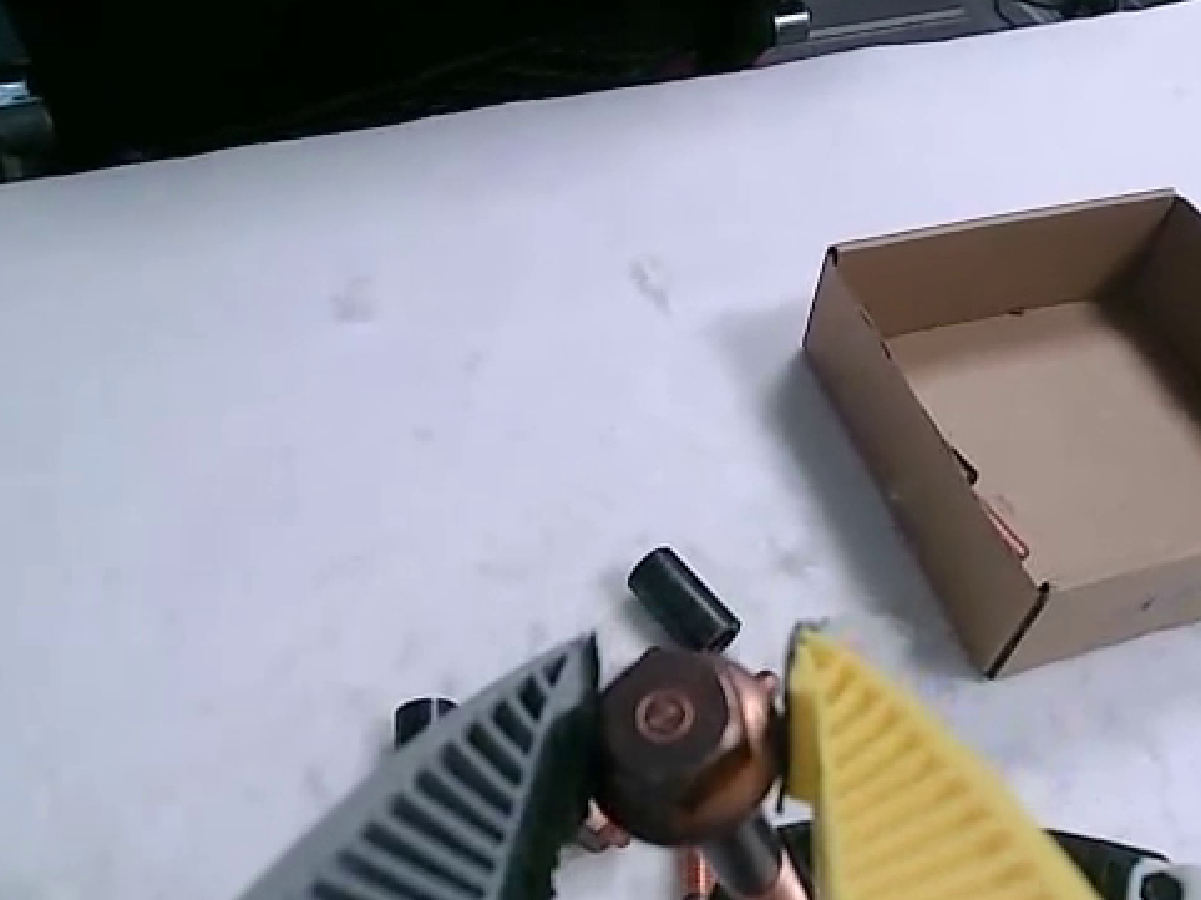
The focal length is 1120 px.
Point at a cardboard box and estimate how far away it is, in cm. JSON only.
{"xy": [1112, 450], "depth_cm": 40.9}
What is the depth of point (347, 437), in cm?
36.9
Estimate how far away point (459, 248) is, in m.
0.428
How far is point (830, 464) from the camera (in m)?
0.389
